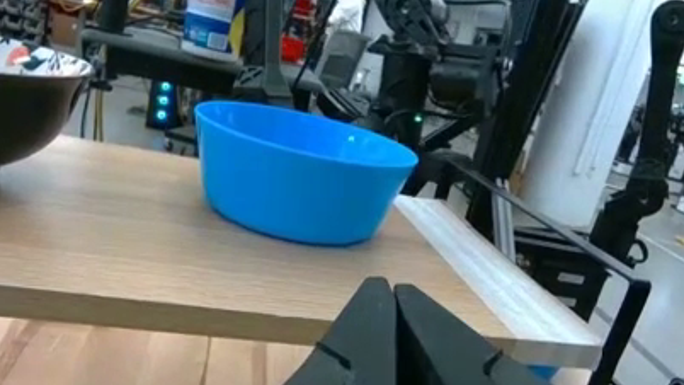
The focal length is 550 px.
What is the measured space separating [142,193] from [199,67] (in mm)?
663

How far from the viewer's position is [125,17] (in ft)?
3.167

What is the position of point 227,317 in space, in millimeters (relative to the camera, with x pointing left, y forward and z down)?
(41, 198, 45)

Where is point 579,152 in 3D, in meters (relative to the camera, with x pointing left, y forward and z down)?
(-1.089, 2.512, -0.182)

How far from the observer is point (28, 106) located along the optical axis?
0.727ft

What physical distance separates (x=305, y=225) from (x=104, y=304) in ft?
0.355

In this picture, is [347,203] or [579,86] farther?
[579,86]

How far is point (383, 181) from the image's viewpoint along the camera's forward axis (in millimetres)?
277

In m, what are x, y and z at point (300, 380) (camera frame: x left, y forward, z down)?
(0.005, 0.066, 0.023)

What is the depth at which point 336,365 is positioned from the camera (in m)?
0.070

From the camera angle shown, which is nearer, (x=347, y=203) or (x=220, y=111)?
(x=347, y=203)

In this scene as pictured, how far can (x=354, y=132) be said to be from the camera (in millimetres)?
345

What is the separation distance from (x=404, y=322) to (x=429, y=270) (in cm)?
19.7

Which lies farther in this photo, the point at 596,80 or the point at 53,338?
the point at 596,80

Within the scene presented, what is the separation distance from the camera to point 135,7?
1039 millimetres

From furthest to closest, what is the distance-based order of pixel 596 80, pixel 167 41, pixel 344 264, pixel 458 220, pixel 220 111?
pixel 596 80, pixel 167 41, pixel 458 220, pixel 220 111, pixel 344 264

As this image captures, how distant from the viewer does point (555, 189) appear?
8.428 ft

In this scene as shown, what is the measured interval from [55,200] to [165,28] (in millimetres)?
886

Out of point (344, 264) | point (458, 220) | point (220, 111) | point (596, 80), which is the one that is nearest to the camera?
point (344, 264)

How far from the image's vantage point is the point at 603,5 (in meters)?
2.370

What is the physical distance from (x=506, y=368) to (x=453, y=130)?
66.2 centimetres

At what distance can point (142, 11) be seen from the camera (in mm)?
1057

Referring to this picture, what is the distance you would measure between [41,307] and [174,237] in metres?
0.070
